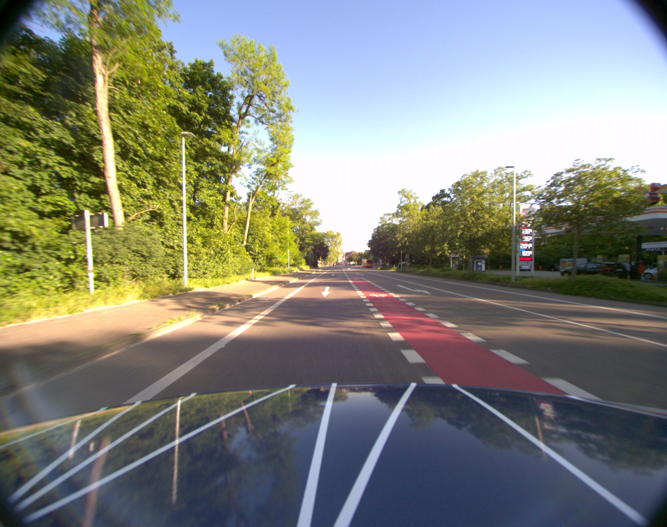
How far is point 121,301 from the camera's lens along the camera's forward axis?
836 cm

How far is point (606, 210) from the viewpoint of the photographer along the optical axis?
11955 millimetres

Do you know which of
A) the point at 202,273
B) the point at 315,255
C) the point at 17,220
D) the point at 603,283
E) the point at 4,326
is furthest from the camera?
the point at 315,255

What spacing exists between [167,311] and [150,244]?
16.6 feet

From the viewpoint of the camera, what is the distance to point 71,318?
265 inches

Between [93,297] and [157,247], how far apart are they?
4047mm

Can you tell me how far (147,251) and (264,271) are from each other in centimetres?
1800

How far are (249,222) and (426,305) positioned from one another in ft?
79.4

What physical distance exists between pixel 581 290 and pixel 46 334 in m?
20.2

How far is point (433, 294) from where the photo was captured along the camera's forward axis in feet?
39.4

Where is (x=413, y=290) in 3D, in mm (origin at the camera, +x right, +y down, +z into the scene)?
(4682, 1425, 13870)

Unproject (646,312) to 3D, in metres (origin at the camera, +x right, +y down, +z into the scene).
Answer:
(10.86, 1.62, 8.15)

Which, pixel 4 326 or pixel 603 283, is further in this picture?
pixel 603 283

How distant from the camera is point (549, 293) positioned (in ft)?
43.8

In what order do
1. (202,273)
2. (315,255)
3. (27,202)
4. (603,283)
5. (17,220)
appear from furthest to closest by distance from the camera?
(315,255) > (202,273) > (603,283) > (27,202) > (17,220)

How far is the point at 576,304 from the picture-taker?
31.6 ft

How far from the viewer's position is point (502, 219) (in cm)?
2001

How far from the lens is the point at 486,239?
2024cm

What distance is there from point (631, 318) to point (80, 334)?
15.0m

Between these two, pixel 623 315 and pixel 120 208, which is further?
pixel 120 208

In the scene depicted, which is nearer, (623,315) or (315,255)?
(623,315)

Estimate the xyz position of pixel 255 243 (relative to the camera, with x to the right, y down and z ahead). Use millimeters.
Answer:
(-9811, -2788, 28869)

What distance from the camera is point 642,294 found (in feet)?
32.3
